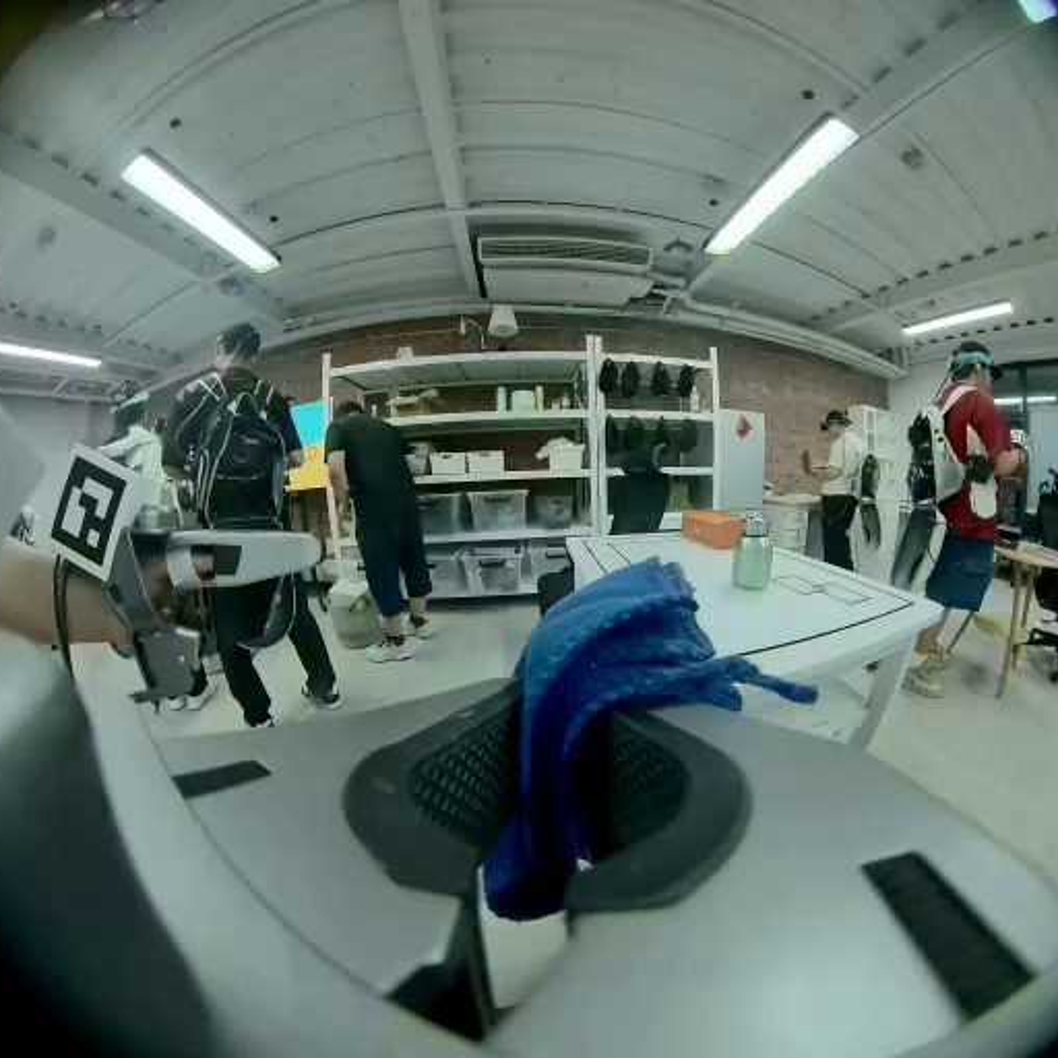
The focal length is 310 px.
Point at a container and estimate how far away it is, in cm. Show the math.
Location: (496, 513)
Endpoints: (472, 510), (523, 510)
Apparent size = 523 − 472 = 51 px
Real size ≈ 37.3 cm
Depth = focal length × real size / apparent size = 310 × 37.3 / 51 = 226.7 cm
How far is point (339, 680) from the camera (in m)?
1.421
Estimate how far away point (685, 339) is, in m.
2.842
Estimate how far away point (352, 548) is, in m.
2.146
